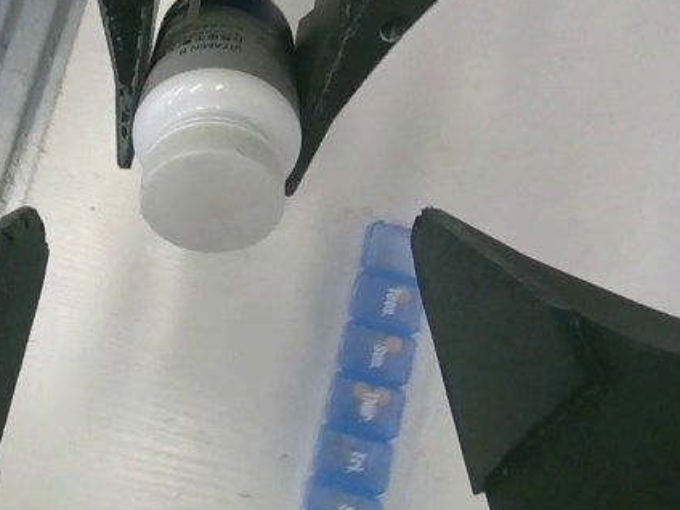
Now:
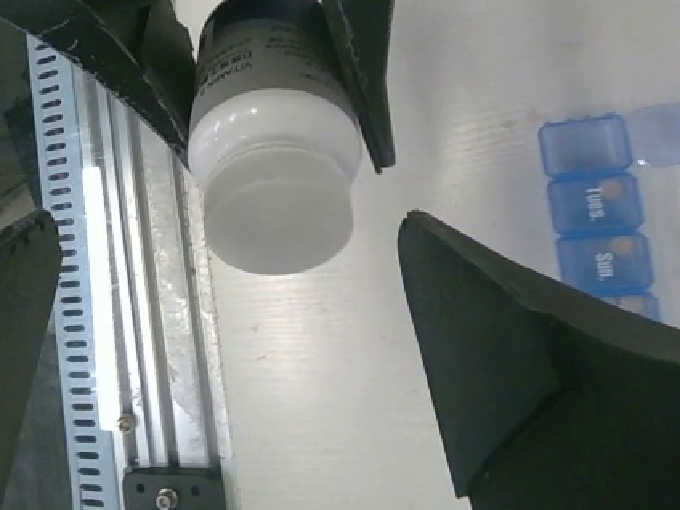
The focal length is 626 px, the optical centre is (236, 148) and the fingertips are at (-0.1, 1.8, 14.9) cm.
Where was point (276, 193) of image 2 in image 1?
[235, 173]
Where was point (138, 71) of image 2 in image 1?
[142, 1]
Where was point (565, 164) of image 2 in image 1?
[377, 261]
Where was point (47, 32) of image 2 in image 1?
out of view
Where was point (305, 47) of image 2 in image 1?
[282, 59]
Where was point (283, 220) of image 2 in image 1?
[225, 201]
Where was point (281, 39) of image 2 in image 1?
[268, 42]
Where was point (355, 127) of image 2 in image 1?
[299, 146]
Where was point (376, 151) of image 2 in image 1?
[294, 178]
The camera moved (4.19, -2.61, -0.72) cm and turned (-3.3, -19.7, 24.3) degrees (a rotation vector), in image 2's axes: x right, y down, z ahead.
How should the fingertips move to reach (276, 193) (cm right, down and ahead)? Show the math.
Match in image 1: (235, 173)
Lens distortion: small
Corrected for the turn = (235, 173) rotated by (3.3, 19.7, -24.3) degrees = (456, 89)
Disparity in x = 456 - 276 = 180 px
Pixels from centre = 456 - 236 = 220 px
Depth = (focal length * move right - pixels from centre * move ahead) / disparity = (626 * 4.19 - 220 * (-0.72)) / 180 = (2622.94 - (-158.4)) / 180 = 2781.34 / 180 = 15.5 cm
Right of the camera = (x - centre x) * depth / focal length = (276 - 236) * 15.5 / 626 = 1.0 cm
Down from the camera = (y - centre y) * depth / focal length = (193 - 148) * 15.5 / 626 = 1.1 cm
Offset = (right, down, depth) - fingertips = (1.0, 1.1, 15.5) - (-0.1, 1.8, 14.9) = (1.1, -0.7, 0.6) cm
Would closing now pinch that exact spot? maybe
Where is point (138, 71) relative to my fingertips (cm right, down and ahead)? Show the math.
Match in image 1: (142, 1)
Lens distortion: small
Corrected for the turn = (142, 1) rotated by (3.3, 19.7, -24.3) degrees = (292, -28)
Disparity in x = 292 - 138 = 154 px
Pixels from centre = 292 - 236 = 56 px
Depth = (focal length * move right - pixels from centre * move ahead) / disparity = (626 * 4.19 - 56 * (-0.72)) / 154 = (2622.94 - (-40.32)) / 154 = 2663.26 / 154 = 17.3 cm
Right of the camera = (x - centre x) * depth / focal length = (138 - 236) * 17.3 / 626 = -2.7 cm
Down from the camera = (y - centre y) * depth / focal length = (71 - 148) * 17.3 / 626 = -2.1 cm
Offset = (right, down, depth) - fingertips = (-2.7, -2.1, 17.3) - (-0.1, 1.8, 14.9) = (-2.6, -3.9, 2.4) cm
Would closing now pinch that exact spot? no
